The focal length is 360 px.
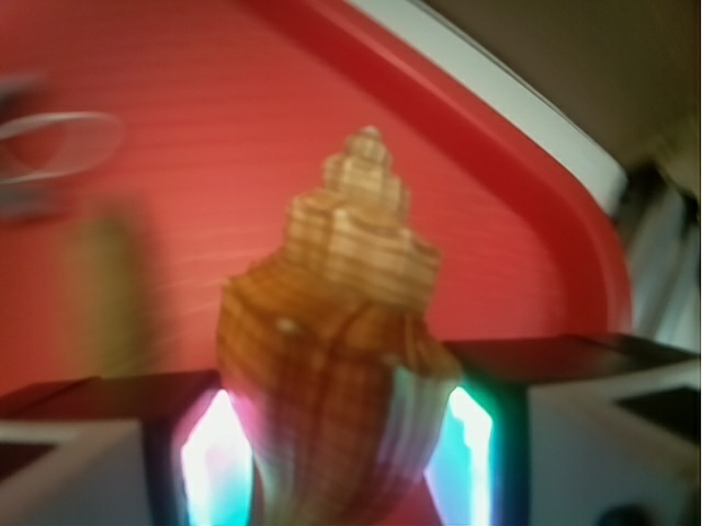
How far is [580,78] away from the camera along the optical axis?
0.136m

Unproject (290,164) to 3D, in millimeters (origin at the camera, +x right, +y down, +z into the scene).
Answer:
(-15, -35, 123)

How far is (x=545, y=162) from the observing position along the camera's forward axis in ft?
0.387

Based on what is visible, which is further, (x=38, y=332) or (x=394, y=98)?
(x=394, y=98)

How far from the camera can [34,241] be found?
108mm

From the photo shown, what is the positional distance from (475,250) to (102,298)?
12.4 centimetres

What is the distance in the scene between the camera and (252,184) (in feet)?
0.396

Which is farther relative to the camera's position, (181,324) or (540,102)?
(540,102)

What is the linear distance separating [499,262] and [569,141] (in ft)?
0.232

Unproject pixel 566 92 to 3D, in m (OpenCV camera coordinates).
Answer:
(0.099, -0.074, 0.145)

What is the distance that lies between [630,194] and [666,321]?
5.6cm

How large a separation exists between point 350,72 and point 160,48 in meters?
0.069

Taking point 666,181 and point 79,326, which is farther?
point 666,181

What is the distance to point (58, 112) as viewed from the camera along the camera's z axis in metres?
0.116

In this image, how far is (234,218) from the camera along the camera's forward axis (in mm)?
118

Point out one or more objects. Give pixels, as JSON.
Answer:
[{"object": "shell", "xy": [346, 328]}]

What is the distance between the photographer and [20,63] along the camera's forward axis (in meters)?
0.117

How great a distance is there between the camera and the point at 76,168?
0.114 meters
